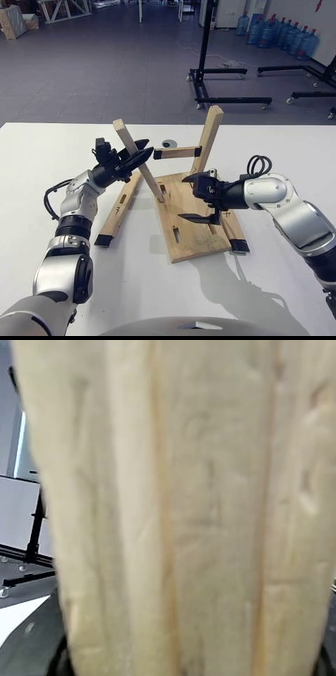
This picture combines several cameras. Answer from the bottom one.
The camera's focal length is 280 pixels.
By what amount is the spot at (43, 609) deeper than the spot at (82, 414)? Measured from the camera, the spot at (43, 609) sits behind the spot at (82, 414) by 0.9 in.
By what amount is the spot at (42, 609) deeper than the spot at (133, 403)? Measured from the camera, the spot at (42, 609) sits behind the spot at (133, 403) by 1.0 in.
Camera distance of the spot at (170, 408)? By my estimate, the spot at (170, 408) is 1.7 in from the camera.
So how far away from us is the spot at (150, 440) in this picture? The camera depth at the spot at (150, 440) is 1.8 in.
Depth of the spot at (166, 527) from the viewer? The depth of the spot at (166, 527) is 1.9 in.
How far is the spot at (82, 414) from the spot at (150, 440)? The vector from the spot at (82, 414) to the spot at (150, 440) has a length of 0.4 in.
